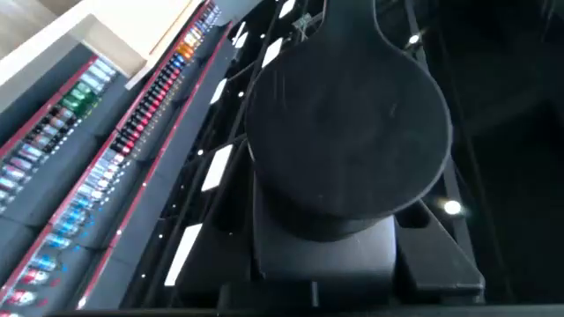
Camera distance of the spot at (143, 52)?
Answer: 83.7 centimetres
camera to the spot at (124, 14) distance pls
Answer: 85.0 centimetres
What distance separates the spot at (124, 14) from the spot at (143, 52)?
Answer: 13.5 centimetres
